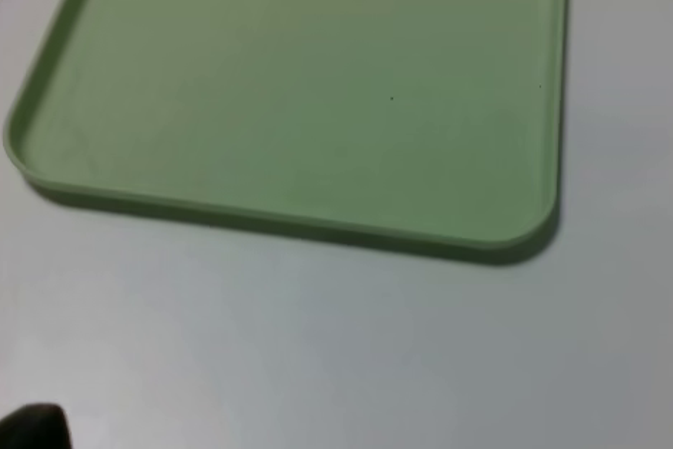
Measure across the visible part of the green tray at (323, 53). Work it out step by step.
Actual size: about 26.9 cm
Edge pixels: (40, 55), (563, 79)
Apparent size = sqrt((563 - 40)^2 + (79 - 55)^2) = 524 px
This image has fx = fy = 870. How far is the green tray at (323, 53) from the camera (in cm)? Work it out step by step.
Distance = focal length * actual size / apparent size = 870 * 26.9 / 524 = 44.7 cm
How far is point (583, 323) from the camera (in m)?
0.391
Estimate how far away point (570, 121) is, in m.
0.453
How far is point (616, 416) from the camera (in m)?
0.368
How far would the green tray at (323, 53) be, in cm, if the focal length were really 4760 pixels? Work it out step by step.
Distance = focal length * actual size / apparent size = 4760 * 26.9 / 524 = 244.4 cm
